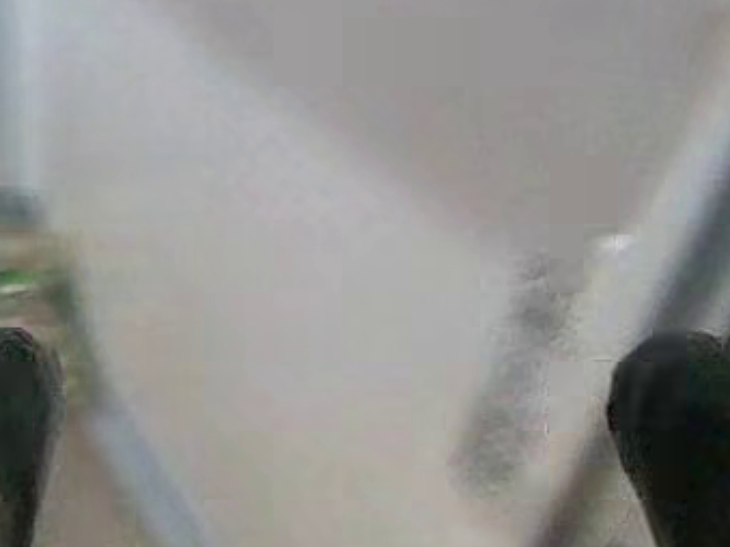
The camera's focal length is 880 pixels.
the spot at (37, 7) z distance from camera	20 in
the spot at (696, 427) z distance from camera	3 in
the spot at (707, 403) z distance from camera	3 in
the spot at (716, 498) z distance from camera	3 in
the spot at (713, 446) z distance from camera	3 in
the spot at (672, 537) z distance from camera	4 in
